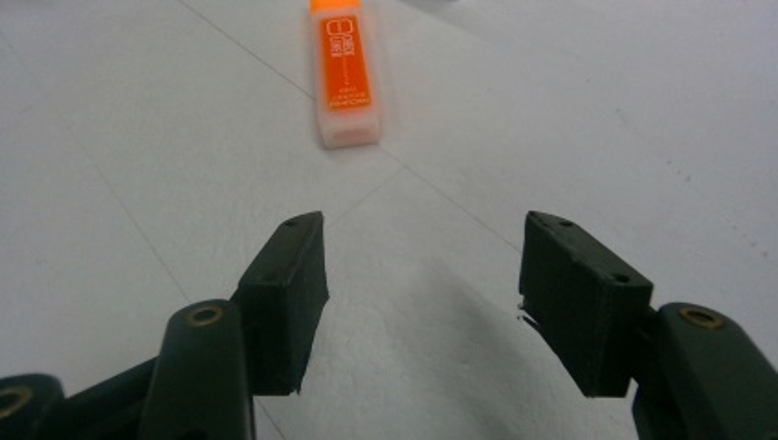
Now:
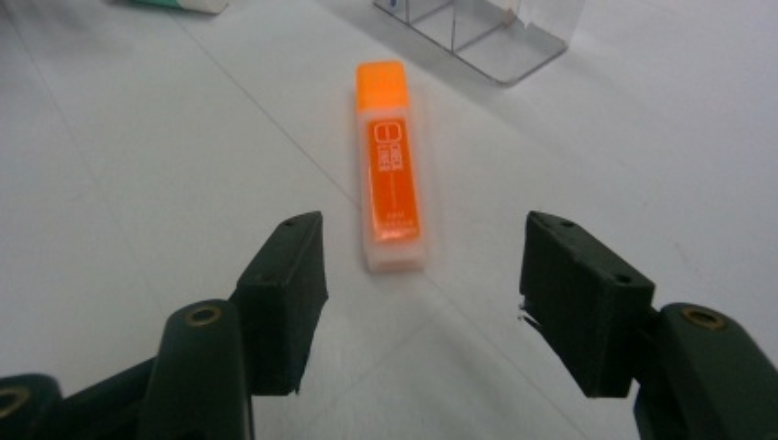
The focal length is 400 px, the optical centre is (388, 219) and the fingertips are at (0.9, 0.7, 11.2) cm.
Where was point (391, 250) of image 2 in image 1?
[344, 118]
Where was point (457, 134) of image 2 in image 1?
[410, 38]
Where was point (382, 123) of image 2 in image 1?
[334, 20]
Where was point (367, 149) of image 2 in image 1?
[320, 41]
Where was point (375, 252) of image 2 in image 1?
[328, 122]
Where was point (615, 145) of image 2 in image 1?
[559, 38]
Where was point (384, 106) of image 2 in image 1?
[336, 6]
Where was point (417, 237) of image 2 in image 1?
[369, 106]
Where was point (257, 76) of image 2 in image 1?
[212, 2]
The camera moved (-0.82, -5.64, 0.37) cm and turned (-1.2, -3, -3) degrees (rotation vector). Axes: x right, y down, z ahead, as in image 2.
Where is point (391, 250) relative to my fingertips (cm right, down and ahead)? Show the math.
In image 1: (344, 118)
Lens distortion: small
Corrected for the turn = (344, 118) rotated by (1.2, 3, 3) degrees = (370, 108)
Disparity in y = 108 - 250 = -142 px
Pixels from centre = 108 - 219 = -111 px
Depth = (focal length * move down - pixels from centre * move ahead) / disparity = (400 * (-5.64) - (-111) * 0.37) / (-142) = (-2256 - (-41.07)) / (-142) = -2214.93 / (-142) = 15.6 cm
Right of the camera = (x - centre x) * depth / focal length = (391 - 388) * 15.6 / 400 = 0.1 cm
Down from the camera = (y - centre y) * depth / focal length = (250 - 219) * 15.6 / 400 = 1.2 cm
From the fingertips = (right, down, depth) - fingertips = (0.1, 1.2, 15.6) - (0.9, 0.7, 11.2) = (-0.8, 0.5, 4.4) cm
Between the fingers? no
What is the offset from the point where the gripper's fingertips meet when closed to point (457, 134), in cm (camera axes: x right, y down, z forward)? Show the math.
In image 1: (410, 38)
Lens distortion: small
Corrected for the turn = (410, 38) rotated by (1.2, 3, 3) degrees = (441, 29)
Disparity in y = 29 - 134 = -105 px
Pixels from centre = 29 - 219 = -190 px
Depth = (focal length * move down - pixels from centre * move ahead) / disparity = (400 * (-5.64) - (-190) * 0.37) / (-105) = (-2256 - (-70.3)) / (-105) = -2185.7 / (-105) = 20.8 cm
Right of the camera = (x - centre x) * depth / focal length = (457 - 388) * 20.8 / 400 = 3.6 cm
Down from the camera = (y - centre y) * depth / focal length = (134 - 219) * 20.8 / 400 = -4.4 cm
From the fingertips = (right, down, depth) - fingertips = (3.6, -4.4, 20.8) - (0.9, 0.7, 11.2) = (2.7, -5.1, 9.6) cm
Between the fingers? no
